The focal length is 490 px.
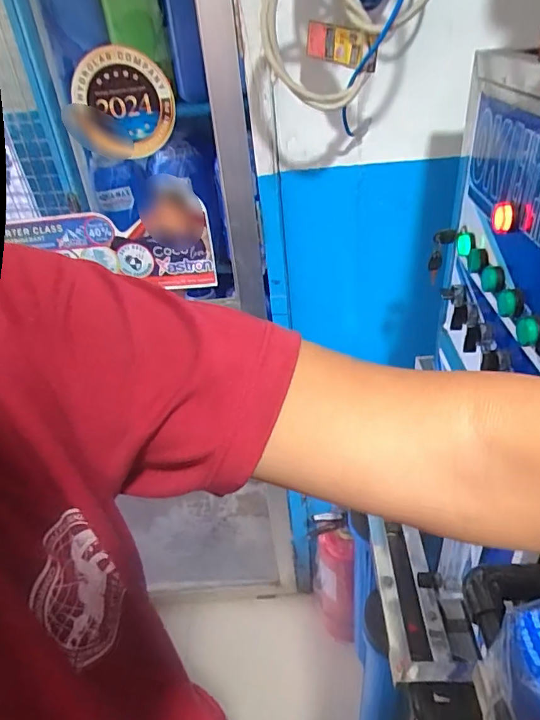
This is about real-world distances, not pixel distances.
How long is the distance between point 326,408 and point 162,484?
0.110m

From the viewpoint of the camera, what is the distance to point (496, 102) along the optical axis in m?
0.527

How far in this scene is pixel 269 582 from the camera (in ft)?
4.940

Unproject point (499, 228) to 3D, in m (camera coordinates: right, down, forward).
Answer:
(0.231, -0.132, 0.492)

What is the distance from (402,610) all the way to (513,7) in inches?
33.44

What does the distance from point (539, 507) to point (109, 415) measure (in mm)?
184

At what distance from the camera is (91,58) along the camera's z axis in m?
0.696

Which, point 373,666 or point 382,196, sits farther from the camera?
point 373,666

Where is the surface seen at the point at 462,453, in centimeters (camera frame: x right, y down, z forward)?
(7.8, 3.8, 19.7)

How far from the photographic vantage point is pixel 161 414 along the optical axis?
0.219 metres

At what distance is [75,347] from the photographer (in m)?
0.219

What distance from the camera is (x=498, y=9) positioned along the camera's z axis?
64.6 cm

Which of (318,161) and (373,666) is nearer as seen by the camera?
(318,161)

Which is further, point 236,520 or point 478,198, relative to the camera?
point 236,520

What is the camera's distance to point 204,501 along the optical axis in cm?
197.0

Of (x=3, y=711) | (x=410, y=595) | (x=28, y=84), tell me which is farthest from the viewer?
(x=28, y=84)

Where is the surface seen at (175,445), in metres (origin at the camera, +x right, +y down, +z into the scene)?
(-0.045, 0.041, 0.231)

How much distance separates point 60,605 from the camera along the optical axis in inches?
9.40

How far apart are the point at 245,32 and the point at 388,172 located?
0.288 m

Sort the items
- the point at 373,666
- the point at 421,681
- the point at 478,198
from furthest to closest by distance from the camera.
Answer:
the point at 373,666 > the point at 421,681 > the point at 478,198

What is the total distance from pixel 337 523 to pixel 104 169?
4.289ft

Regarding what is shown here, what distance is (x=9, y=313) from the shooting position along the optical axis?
0.706 ft

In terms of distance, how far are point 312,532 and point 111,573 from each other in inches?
40.14
